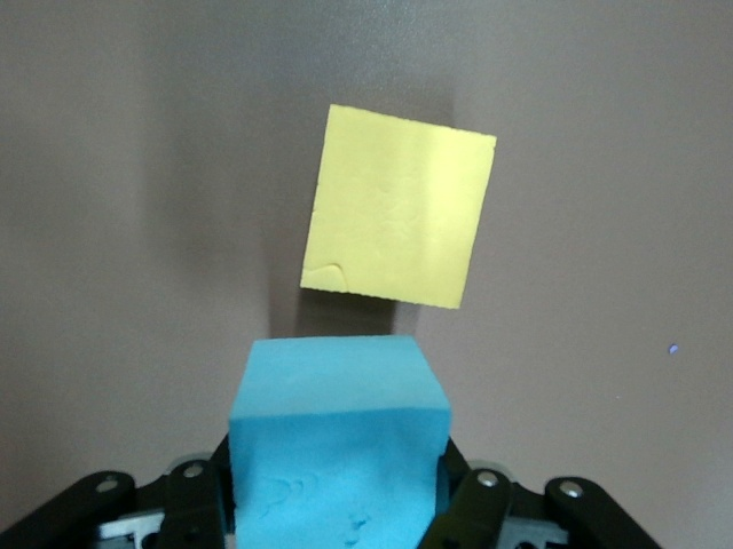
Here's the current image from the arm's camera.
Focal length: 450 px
From where the picture was taken, the blue block located at (337, 440) is about 0.116 m away.
The yellow block located at (397, 205) is roughly 0.059 m across.
The distance between the camera and the yellow block located at (397, 205) comes out to 0.156 m.
